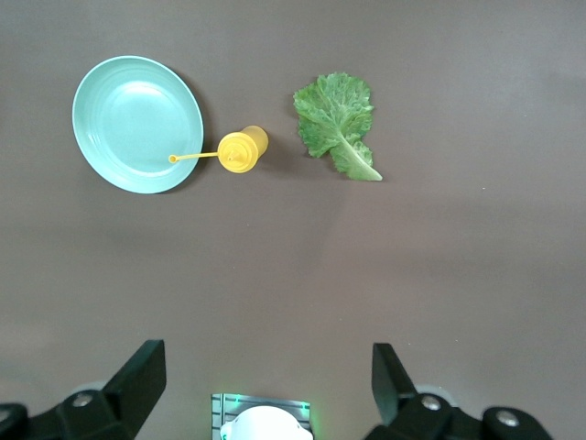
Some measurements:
point <350, 161> z-depth - 0.525 meters
camera depth of point <354, 97> - 0.509 meters
sensor-to-point <161, 142> distance - 0.549 meters
range to point <548, 124> - 0.519 meters
point <531, 205> distance from viewpoint - 0.557 meters
range to point <438, 271> - 0.600 meters
range to point <352, 214> - 0.576 meters
